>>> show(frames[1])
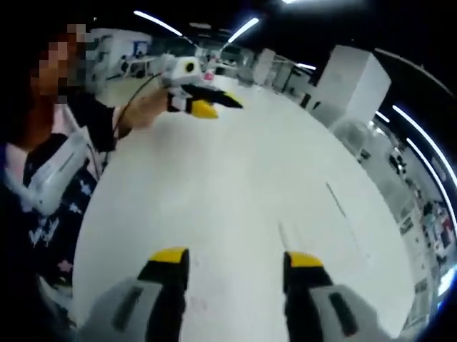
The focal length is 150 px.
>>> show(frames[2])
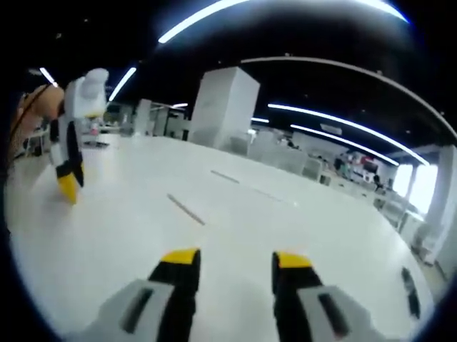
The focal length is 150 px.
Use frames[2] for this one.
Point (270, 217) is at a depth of 29 cm.
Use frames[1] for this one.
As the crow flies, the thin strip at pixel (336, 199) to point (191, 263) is 41 cm.
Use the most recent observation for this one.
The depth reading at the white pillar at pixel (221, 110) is 286 cm.
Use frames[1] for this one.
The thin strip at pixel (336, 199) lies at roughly 36 cm from the camera.
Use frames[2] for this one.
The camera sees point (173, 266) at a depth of 8 cm.
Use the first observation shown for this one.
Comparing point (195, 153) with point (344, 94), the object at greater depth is point (344, 94).
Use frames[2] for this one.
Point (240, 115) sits 317 cm from the camera.
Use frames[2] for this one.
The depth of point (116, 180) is 26 cm.
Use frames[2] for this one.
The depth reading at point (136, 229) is 16 cm.
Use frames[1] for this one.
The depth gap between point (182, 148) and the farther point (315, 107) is 220 cm.
